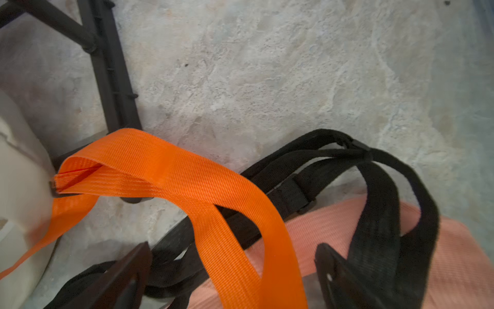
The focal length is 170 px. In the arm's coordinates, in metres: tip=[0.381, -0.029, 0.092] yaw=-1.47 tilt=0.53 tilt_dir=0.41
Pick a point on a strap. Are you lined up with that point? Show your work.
Strap: at (129, 164)
Going straight down, the gripper lands at: (248, 219)
Error right in the picture ≈ -0.100 m
Error up in the picture ≈ 0.043 m
Picture right, in the arm's axes = (cos(yaw), sin(yaw)) = (cos(-1.47), sin(-1.47)) = (0.101, -0.995)
Picture up, in the arm's axes = (-sin(yaw), cos(yaw)) = (0.995, 0.101)
Move = error right × picture right + error up × picture up = -0.100 × (0.101, -0.995) + 0.043 × (0.995, 0.101) = (0.033, 0.104) m
Target = tip + move = (0.381, -0.029) + (0.033, 0.104) = (0.414, 0.075) m
Length of the move = √(0.033² + 0.104²) = 0.109 m
Lined up (within 0.02 m)? 0.109 ≥ 0.02, so no
